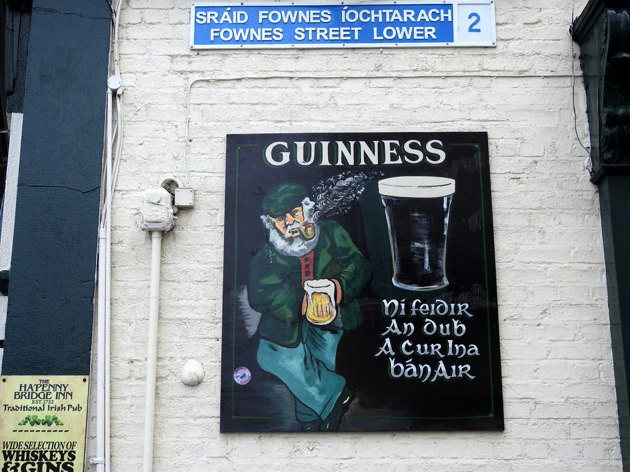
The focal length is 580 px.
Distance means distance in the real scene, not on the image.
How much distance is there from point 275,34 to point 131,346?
2009 mm

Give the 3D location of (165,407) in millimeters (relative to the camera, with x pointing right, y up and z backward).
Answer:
(-801, -916, -3130)

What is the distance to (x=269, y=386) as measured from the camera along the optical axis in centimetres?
312

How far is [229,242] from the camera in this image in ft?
10.8

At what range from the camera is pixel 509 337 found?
317 centimetres

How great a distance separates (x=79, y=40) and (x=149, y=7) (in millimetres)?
465

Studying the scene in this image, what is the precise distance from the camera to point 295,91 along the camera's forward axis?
3.48 meters

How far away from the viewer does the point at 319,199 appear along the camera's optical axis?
3.33m

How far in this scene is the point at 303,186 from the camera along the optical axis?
3351 millimetres

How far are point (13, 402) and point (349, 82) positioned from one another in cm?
257

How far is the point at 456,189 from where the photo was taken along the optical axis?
332 cm

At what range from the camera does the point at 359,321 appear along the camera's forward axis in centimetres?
319

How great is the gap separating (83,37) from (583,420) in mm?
3573

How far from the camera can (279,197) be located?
11.0 ft

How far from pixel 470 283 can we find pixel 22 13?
3.20 meters

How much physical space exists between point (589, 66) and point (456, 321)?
5.51 feet

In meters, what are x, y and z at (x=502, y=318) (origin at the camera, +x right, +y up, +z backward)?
(1.03, -0.45, -3.19)

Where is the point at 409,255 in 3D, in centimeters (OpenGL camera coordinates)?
(52, -11, -325)
